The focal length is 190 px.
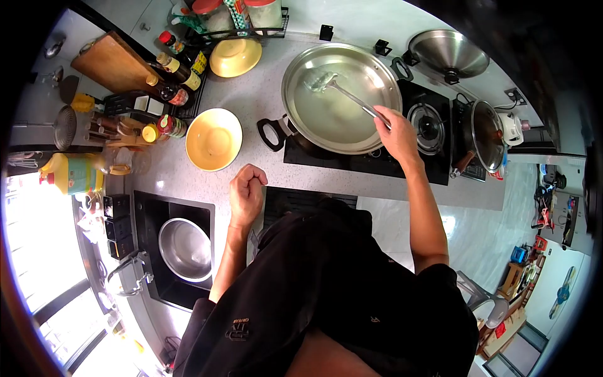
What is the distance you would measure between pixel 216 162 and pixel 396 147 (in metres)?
0.574

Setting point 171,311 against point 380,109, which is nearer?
point 380,109

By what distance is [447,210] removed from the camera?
1.648 m

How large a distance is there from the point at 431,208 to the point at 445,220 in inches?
161.44

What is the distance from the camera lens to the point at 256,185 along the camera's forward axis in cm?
38.0

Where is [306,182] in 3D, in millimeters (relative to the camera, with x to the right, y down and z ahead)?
(9, -29, 668)

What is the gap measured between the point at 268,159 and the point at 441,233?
56.0 cm

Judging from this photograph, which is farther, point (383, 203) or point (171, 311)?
point (383, 203)

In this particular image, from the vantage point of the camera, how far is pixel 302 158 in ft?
2.685

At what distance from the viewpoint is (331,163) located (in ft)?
2.862

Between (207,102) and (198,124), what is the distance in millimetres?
114

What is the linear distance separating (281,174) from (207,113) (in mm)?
351

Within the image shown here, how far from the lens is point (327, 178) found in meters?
0.669

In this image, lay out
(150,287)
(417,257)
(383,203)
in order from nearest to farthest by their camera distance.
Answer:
1. (417,257)
2. (150,287)
3. (383,203)

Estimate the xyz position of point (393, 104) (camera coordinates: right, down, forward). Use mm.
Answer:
(284, -275, 524)

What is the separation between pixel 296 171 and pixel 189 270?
0.780 m

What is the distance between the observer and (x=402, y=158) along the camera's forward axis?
0.370m

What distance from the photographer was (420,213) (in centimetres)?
35.4

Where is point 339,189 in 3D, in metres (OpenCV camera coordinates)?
(0.126, -0.006, 0.679)

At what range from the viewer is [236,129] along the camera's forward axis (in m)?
0.633

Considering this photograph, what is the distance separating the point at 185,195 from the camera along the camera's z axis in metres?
0.646

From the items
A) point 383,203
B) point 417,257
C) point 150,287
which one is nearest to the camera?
point 417,257
